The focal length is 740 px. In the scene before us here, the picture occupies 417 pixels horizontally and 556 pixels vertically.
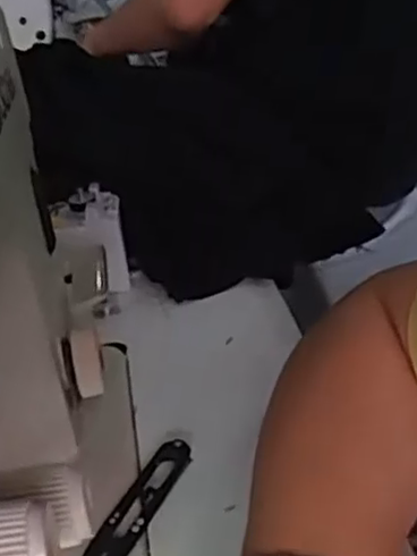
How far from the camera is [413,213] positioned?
129.0 cm

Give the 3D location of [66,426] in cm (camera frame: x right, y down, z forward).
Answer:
(-8.2, 8.6, 41.9)

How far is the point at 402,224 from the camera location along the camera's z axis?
1.281 meters

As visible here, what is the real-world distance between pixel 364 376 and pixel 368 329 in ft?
0.080

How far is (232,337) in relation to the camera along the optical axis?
1.731 ft

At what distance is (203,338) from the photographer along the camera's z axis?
0.531 metres

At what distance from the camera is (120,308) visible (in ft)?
1.891

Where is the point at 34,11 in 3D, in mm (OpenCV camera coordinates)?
(-255, -385, 1077)

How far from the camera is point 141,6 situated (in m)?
0.902

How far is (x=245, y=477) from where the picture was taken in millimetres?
405

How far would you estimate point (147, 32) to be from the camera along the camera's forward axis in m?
0.955

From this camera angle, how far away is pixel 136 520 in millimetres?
374

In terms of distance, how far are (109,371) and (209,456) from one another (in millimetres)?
118

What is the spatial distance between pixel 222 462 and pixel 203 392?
0.069 m

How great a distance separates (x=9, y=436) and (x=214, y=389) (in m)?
0.138

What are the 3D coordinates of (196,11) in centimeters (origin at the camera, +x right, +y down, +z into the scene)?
(-1.8, -31.7, 92.0)

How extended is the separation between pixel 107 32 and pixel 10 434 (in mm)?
672
